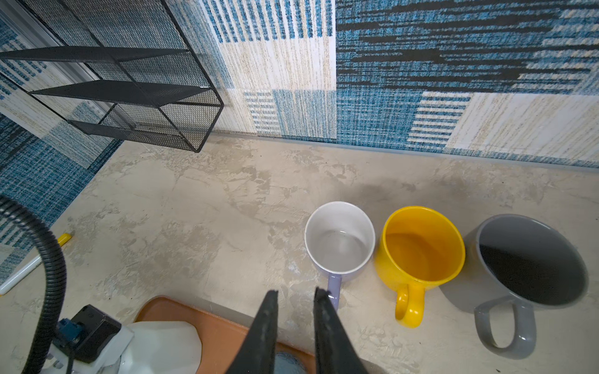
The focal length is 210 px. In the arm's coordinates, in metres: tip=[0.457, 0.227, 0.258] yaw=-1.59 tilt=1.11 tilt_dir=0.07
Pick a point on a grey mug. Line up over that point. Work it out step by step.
Grey mug: at (531, 262)
Spot straight below the gripper: (325, 333)
Error right in the picture ≈ 0.230 m
Error up in the picture ≈ 0.052 m
Picture right, in the arm's axes = (cos(yaw), sin(yaw)) = (cos(-1.59), sin(-1.59)) = (-0.019, -1.000)
Picture up, in the arm's axes = (-sin(yaw), cos(yaw)) = (1.000, -0.019)
Move = error right · picture right + error up · picture up = 0.230 · (-0.019, -1.000) + 0.052 · (1.000, -0.019) = (0.048, -0.231) m
Target = tip + move = (0.457, 0.227) + (0.048, -0.231) = (0.505, -0.004) m
Distance to move = √(0.048² + (-0.231)²) = 0.236 m
Lined up to begin with (within 0.02 m)? 0.236 ≥ 0.02, so no
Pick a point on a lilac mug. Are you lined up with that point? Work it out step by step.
Lilac mug: at (338, 239)
Spot straight below the gripper: (325, 333)
Error right in the picture ≈ 0.033 m
Error up in the picture ≈ 0.119 m
Picture right, in the arm's axes = (cos(yaw), sin(yaw)) = (cos(-1.59), sin(-1.59)) = (-0.019, -1.000)
Picture up, in the arm's axes = (-sin(yaw), cos(yaw)) = (1.000, -0.019)
Move = error right · picture right + error up · picture up = 0.033 · (-0.019, -1.000) + 0.119 · (1.000, -0.019) = (0.118, -0.035) m
Target = tip + move = (0.457, 0.227) + (0.118, -0.035) = (0.575, 0.192) m
Distance to move = √(0.118² + (-0.035)²) = 0.123 m
Lined up (within 0.02 m)? 0.123 ≥ 0.02, so no
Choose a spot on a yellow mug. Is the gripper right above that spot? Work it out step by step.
Yellow mug: at (421, 246)
Spot straight below the gripper: (325, 333)
Error right in the picture ≈ 0.147 m
Error up in the picture ≈ 0.094 m
Picture right, in the arm's axes = (cos(yaw), sin(yaw)) = (cos(-1.59), sin(-1.59)) = (-0.019, -1.000)
Picture up, in the arm's axes = (-sin(yaw), cos(yaw)) = (1.000, -0.019)
Move = error right · picture right + error up · picture up = 0.147 · (-0.019, -1.000) + 0.094 · (1.000, -0.019) = (0.091, -0.149) m
Target = tip + move = (0.457, 0.227) + (0.091, -0.149) = (0.548, 0.078) m
Distance to move = √(0.091² + (-0.149)²) = 0.175 m
Lined up (within 0.02 m)? 0.175 ≥ 0.02, so no
